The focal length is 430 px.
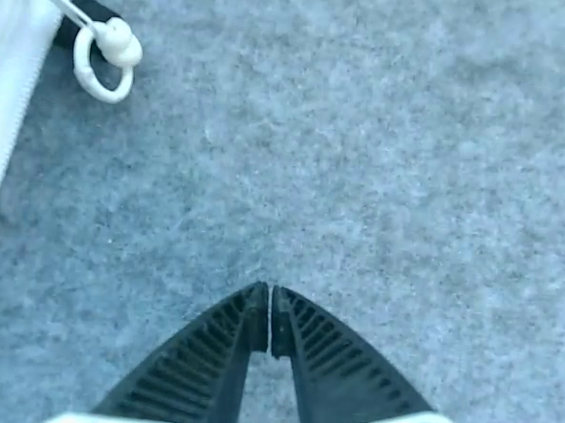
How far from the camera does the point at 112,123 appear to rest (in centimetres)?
14.3

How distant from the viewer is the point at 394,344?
131mm

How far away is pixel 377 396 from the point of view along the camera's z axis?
0.084 m

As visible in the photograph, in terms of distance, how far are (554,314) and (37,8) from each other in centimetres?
17.7

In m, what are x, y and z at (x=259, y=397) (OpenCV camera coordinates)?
(-0.007, 0.054, 0.125)

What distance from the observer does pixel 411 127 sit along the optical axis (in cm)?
14.1

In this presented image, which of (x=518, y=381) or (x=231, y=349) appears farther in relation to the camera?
(x=518, y=381)

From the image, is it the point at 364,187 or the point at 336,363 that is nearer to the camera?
the point at 336,363

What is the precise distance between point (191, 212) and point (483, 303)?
3.77 inches

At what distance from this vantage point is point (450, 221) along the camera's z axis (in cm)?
13.6

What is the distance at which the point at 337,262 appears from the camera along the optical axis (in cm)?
13.5

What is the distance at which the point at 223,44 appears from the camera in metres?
0.147

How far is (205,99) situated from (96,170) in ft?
0.136

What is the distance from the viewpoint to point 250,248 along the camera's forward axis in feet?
0.446

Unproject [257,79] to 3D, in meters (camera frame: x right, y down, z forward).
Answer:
(-0.008, -0.044, 0.144)

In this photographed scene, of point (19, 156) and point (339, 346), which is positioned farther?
point (19, 156)

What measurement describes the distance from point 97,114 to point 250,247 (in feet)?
0.219

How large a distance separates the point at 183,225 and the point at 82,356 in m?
0.048

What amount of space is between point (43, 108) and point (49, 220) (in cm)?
3.7

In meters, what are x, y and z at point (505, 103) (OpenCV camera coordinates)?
(0.074, -0.036, 0.141)

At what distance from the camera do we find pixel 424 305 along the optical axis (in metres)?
0.132
